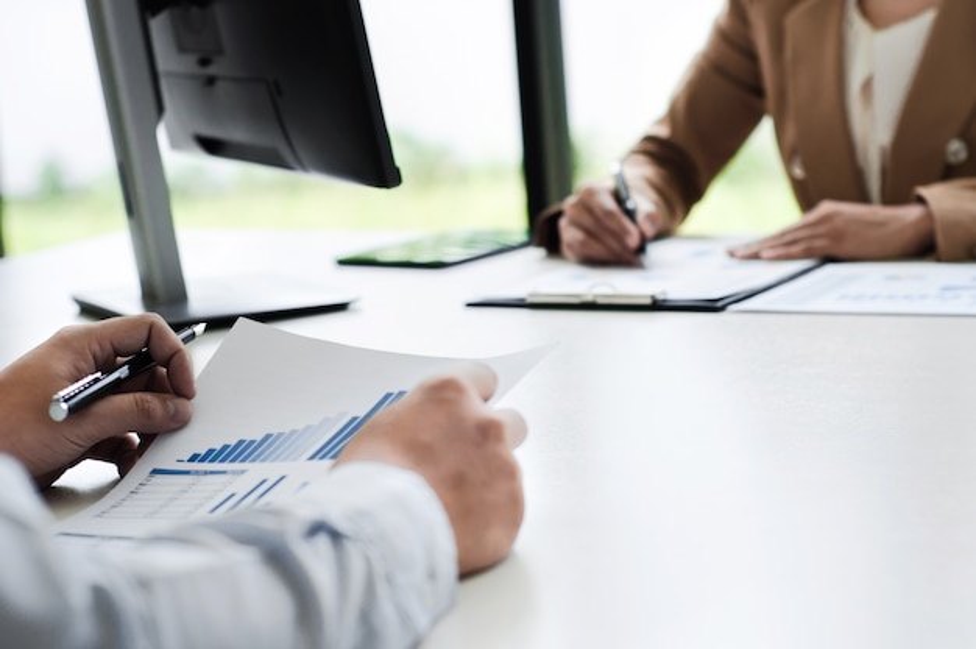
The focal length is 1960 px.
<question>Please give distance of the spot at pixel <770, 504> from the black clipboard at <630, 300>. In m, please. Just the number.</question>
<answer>0.47</answer>
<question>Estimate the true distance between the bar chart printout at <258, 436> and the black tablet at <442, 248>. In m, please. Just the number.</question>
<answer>0.76</answer>
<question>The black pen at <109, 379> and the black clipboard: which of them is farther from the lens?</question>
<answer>black clipboard</answer>
